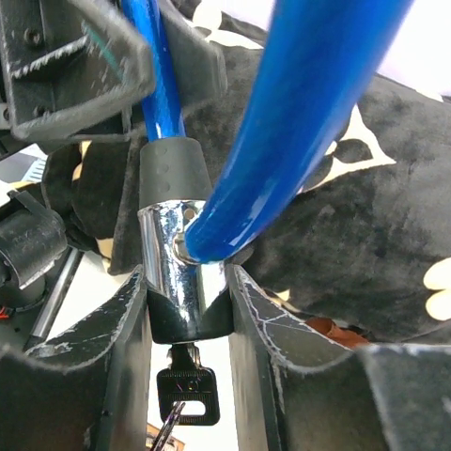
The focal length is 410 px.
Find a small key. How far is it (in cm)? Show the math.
Position in the image: (185, 380)
Endpoints: (183, 345), (191, 424)
Apparent span = √((191 - 183)² + (424 - 345)²) = 79 px
Real span ≈ 2.4 cm
Distance = focal length · real span / apparent span = 410 · 2.4 / 79 = 12.5 cm
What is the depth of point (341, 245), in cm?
47.3
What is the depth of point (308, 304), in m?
0.530
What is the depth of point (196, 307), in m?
0.116
